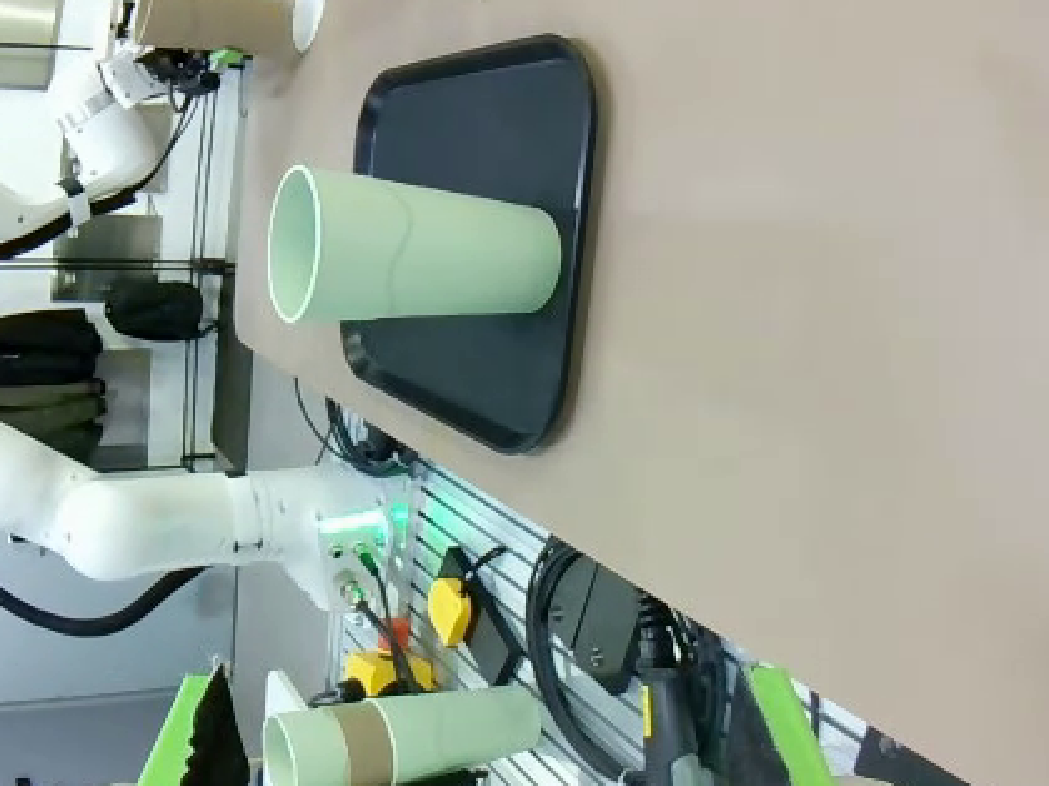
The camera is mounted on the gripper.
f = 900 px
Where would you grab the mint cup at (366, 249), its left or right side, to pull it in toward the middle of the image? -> Right.
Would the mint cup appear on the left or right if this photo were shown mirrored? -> Right.
